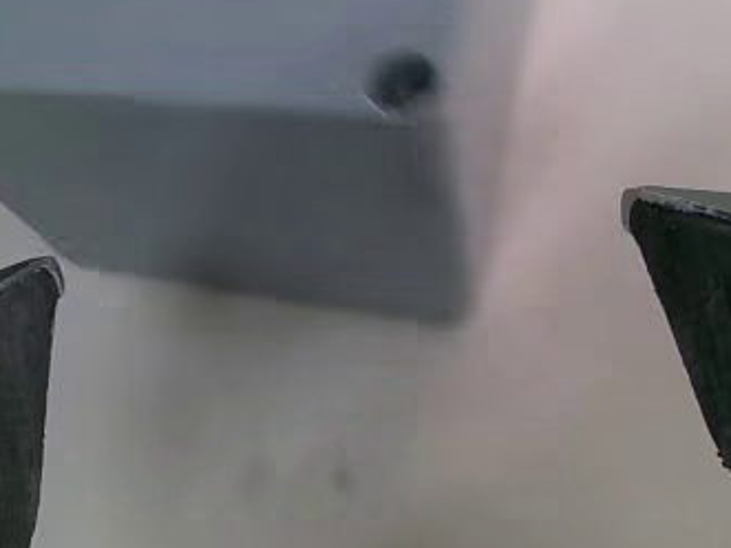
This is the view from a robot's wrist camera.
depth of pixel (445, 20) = 90 mm
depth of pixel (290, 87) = 91 mm
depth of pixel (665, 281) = 101 mm
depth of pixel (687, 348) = 98 mm
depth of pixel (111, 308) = 138 mm
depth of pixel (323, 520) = 125 mm
